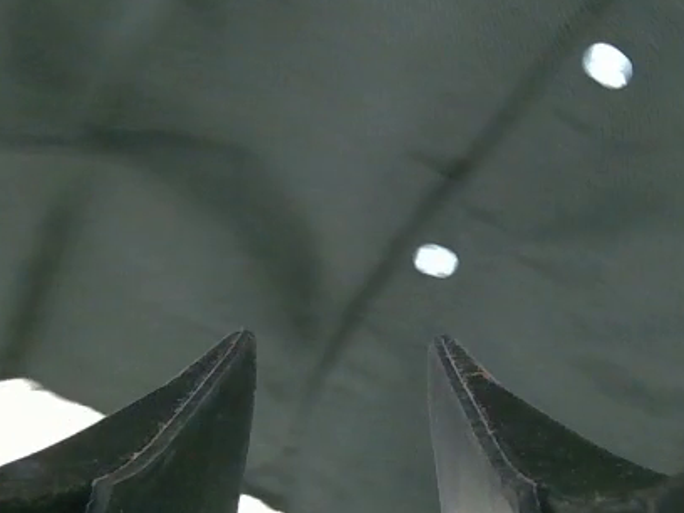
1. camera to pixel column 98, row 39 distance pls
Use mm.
228
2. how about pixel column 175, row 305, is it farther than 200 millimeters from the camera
yes
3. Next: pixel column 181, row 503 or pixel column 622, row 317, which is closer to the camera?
pixel column 181, row 503
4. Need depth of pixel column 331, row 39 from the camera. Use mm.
220
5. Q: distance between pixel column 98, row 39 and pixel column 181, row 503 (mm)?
184
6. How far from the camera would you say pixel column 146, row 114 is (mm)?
240
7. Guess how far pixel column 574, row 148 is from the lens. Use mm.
223
